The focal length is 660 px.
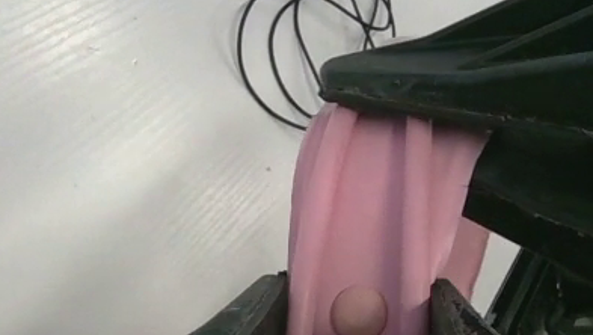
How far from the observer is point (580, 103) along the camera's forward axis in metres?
0.121

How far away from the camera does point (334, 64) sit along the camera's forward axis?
0.540 ft

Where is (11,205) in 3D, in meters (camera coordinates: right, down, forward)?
(-0.122, 0.017, 0.300)

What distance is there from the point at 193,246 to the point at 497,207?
0.762 ft

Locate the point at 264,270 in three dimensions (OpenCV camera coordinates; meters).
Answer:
(-0.017, 0.060, 0.378)

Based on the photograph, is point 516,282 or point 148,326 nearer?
point 148,326

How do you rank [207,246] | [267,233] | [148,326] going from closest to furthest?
[148,326] → [207,246] → [267,233]

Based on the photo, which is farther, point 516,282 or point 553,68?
point 516,282

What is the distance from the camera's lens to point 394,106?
0.148 m

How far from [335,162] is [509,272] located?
44.0 centimetres

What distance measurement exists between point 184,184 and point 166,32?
0.272ft

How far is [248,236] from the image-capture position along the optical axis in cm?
37.6

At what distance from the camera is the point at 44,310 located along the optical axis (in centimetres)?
29.9

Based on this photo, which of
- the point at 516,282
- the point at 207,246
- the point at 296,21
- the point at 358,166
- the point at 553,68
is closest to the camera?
the point at 553,68

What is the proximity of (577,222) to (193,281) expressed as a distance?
0.251 meters

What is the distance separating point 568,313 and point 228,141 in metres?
0.371

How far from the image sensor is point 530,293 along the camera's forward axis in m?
0.538

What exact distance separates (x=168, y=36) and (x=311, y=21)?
110 millimetres

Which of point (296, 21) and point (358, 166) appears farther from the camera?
point (296, 21)

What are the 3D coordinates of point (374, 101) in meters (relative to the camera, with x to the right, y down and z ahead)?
(0.018, -0.015, 0.151)

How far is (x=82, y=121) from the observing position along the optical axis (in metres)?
0.328

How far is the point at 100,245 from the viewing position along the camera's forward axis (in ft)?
1.054

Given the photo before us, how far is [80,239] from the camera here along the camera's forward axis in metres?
0.316
